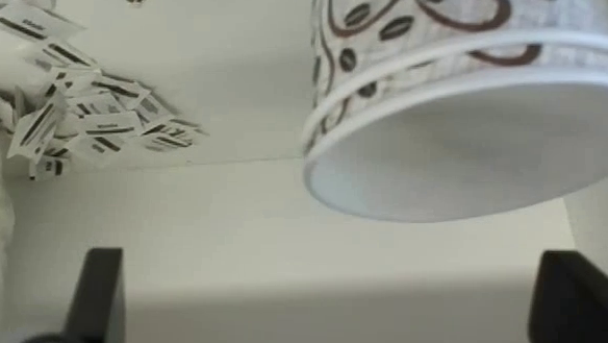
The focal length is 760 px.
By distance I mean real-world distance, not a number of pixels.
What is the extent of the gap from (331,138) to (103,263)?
7.0cm

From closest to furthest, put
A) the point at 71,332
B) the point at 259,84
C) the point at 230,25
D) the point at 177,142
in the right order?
1. the point at 71,332
2. the point at 230,25
3. the point at 259,84
4. the point at 177,142

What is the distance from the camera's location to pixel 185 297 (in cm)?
45.4

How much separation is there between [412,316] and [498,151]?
253 mm

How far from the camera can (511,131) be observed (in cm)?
21.7

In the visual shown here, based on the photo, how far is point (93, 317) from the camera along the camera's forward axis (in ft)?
0.403

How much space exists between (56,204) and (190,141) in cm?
9.8

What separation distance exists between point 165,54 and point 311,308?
181 mm

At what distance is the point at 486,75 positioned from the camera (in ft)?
0.565

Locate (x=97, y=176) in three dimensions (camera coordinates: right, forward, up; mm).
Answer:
(-131, 470, -3)

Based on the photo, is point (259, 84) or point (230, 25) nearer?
point (230, 25)

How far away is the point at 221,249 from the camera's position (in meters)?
0.465

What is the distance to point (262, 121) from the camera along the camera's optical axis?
438 millimetres

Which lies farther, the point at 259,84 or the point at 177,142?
the point at 177,142

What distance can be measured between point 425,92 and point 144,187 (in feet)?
1.066

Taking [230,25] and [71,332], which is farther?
[230,25]

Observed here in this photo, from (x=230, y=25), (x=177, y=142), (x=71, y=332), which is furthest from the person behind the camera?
(x=177, y=142)

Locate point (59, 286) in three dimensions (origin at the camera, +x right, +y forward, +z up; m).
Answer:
(-0.149, 0.450, -0.070)

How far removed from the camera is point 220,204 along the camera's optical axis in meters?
0.474

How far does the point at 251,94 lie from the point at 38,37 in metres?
0.119

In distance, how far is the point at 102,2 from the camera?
320mm

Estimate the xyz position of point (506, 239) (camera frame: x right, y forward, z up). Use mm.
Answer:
(118, 481, -41)

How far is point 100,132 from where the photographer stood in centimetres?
41.7
